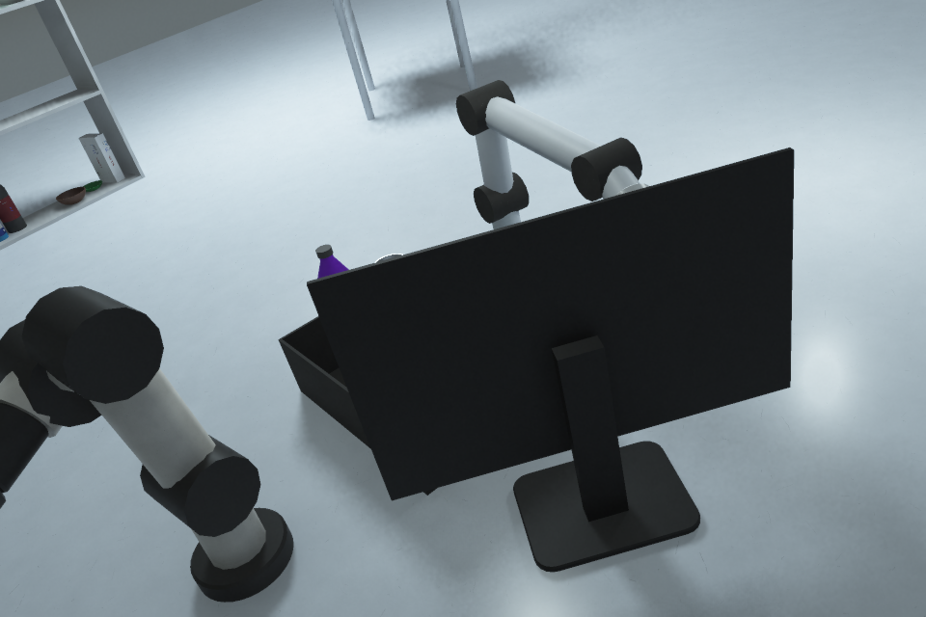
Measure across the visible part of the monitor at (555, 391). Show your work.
Actual size ≈ 52.4 cm
Endpoints: (370, 443), (791, 326)
Apparent size = √((791 - 370)² + (443 - 326)²) = 437 px
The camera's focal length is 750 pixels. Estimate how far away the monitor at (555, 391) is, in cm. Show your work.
Depth = focal length · actual size / apparent size = 750 · 52.4 / 437 = 89.9 cm
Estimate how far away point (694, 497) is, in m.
0.991
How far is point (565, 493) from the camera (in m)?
1.033
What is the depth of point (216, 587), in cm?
100.1
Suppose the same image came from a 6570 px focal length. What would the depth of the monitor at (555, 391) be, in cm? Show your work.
Depth = focal length · actual size / apparent size = 6570 · 52.4 / 437 = 787.8 cm
